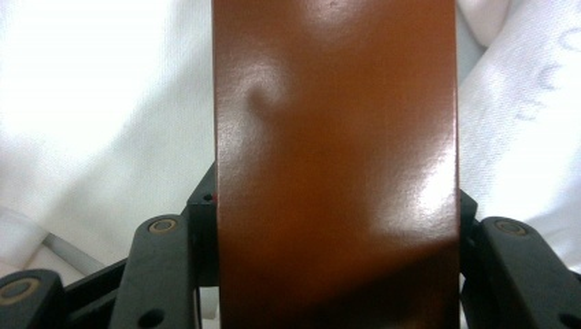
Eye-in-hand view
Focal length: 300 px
From where this photo was taken, how far away is the box at x=336, y=165?
Roughly 7 cm.
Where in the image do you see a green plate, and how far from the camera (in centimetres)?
I can't answer that: there isn't a green plate in the photo.
What distance separates the spot at x=530, y=92 from the camera?
Roughly 10 cm.
